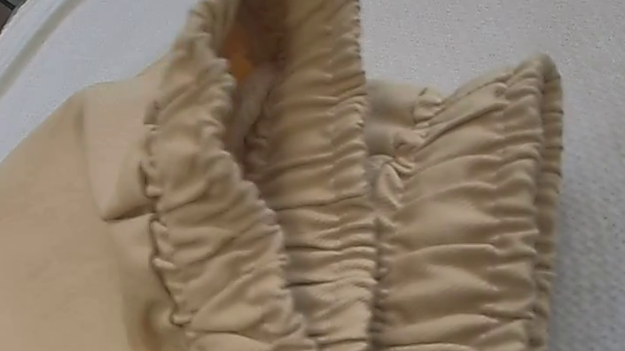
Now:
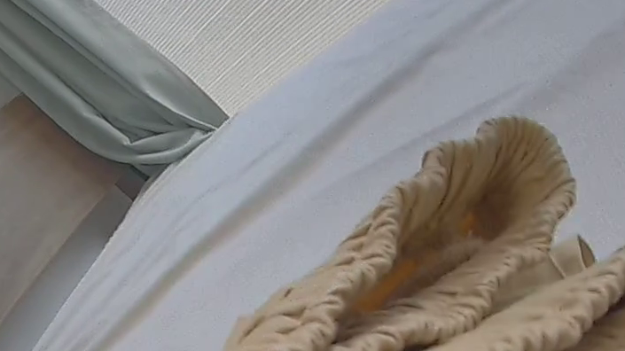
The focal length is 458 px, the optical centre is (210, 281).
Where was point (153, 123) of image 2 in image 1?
out of view
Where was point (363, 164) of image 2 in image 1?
out of view
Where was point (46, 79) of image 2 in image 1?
out of view
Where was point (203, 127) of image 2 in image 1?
out of view
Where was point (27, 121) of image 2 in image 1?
out of view
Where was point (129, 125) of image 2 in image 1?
out of view
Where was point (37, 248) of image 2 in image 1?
out of view
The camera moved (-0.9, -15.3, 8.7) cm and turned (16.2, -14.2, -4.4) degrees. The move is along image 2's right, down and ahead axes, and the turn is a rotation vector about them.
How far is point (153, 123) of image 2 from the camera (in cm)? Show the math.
In image 1: out of view, so can't triangulate
Depth ~ 122.1 cm
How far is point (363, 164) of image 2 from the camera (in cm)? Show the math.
In image 1: out of view, so can't triangulate
Depth ~ 37.8 cm
